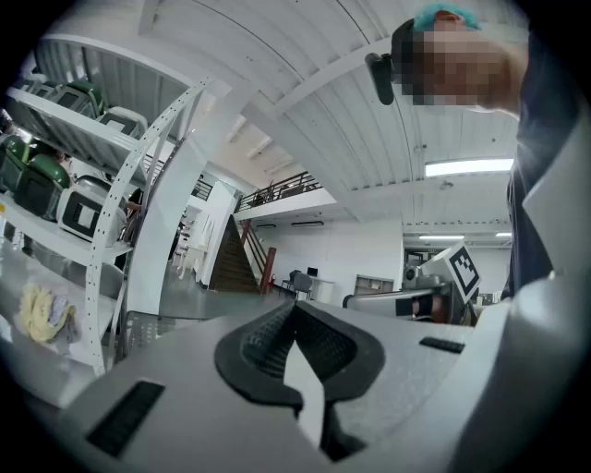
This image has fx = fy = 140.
1. distance the spot at (296,248) and the spot at (406,142)
Report lengths in m. Just the number.
3.81
2. Distance of the spot at (237,186) from camera < 4 m? True or false?
False
3. How far into the scene is the spot at (319,238), counting from the camera? Report lengths in m. Just the number.
4.09
4. Let me know the depth of the spot at (338,184). Report lengths in m. Just the number.
2.27
5. How much further from the lens than the spot at (406,142) is the spot at (296,248)? Report lengths in m. Just the number.
3.21
